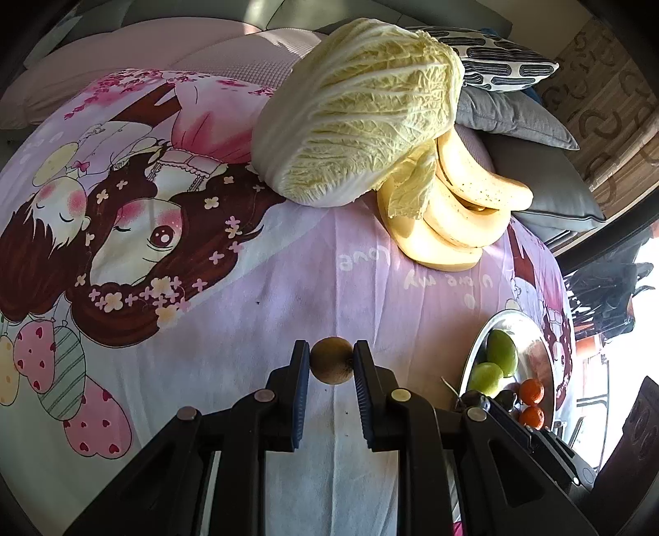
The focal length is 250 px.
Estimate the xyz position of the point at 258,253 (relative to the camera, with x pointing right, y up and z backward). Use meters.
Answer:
(-0.053, 0.023, -0.186)

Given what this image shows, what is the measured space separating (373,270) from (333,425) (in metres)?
0.130

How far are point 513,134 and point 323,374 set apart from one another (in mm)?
617

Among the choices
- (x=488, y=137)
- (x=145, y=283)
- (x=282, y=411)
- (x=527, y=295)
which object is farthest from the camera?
(x=488, y=137)

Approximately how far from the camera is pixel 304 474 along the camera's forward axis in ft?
0.453

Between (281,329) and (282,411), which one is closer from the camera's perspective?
(282,411)

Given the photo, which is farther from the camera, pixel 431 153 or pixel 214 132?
pixel 214 132

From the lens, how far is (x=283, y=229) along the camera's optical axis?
0.661ft

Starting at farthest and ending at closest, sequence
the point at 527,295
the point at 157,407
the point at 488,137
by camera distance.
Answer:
the point at 488,137, the point at 527,295, the point at 157,407

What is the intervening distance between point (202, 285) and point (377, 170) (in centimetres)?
14.3

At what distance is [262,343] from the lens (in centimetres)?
16.5

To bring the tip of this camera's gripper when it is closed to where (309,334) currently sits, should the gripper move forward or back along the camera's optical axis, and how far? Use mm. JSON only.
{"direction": "forward", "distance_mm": 48}

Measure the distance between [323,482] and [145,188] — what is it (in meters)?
0.273

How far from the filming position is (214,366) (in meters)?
0.148

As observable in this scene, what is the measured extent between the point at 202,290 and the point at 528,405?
1.330ft

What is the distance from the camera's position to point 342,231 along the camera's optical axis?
21.8cm

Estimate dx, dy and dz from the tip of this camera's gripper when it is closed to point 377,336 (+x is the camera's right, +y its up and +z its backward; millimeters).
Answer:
(39, -7, -65)

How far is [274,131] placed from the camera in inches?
5.62

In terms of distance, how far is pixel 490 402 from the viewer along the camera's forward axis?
0.136m

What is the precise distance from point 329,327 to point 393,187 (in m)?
0.124

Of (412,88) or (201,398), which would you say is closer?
(412,88)

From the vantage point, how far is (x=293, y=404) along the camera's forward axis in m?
0.078

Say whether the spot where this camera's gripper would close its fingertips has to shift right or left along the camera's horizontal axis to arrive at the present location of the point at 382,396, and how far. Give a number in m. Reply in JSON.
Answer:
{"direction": "right", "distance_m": 0.019}

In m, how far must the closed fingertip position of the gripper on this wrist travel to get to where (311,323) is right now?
0.053

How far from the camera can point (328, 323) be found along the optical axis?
186mm

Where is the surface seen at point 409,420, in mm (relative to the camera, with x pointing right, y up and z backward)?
(25, -42, -66)

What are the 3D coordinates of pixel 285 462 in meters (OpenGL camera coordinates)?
(-0.029, -0.121, -0.138)
